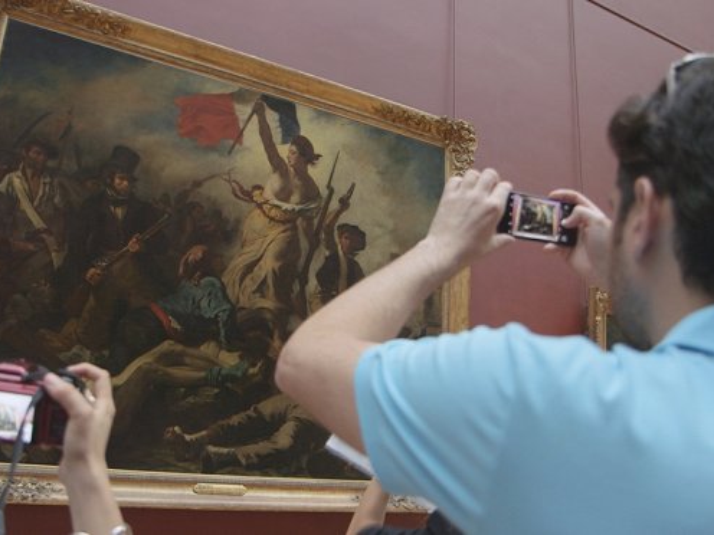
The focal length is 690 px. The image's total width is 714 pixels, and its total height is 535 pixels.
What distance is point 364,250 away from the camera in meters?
4.12

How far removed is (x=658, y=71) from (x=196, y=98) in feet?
14.8

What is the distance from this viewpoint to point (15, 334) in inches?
116

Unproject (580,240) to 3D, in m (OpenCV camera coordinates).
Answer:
(0.55, -0.07, 1.71)

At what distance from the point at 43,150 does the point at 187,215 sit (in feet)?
2.44

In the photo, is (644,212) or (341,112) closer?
(644,212)

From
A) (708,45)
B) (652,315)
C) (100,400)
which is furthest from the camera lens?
(708,45)

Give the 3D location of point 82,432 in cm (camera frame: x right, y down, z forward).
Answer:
(-54, 33, 134)

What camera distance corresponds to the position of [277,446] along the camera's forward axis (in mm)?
3646

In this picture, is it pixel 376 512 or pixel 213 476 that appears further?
pixel 213 476

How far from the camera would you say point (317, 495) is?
3731 mm

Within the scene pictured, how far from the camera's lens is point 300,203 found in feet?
12.8

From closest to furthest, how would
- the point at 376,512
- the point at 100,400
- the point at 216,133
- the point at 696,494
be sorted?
the point at 696,494 < the point at 100,400 < the point at 376,512 < the point at 216,133

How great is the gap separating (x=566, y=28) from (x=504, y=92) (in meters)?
1.06

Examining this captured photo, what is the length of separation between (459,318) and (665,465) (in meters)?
3.61

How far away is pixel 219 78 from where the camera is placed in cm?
370

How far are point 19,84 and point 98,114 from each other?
1.21ft

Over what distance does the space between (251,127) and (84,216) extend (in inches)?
41.5

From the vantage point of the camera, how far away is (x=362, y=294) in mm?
1159

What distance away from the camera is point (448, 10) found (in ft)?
16.0

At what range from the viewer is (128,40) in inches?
135

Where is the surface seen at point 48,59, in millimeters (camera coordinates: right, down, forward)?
(-1468, -989, 3212)

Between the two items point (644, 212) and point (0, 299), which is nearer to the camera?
point (644, 212)
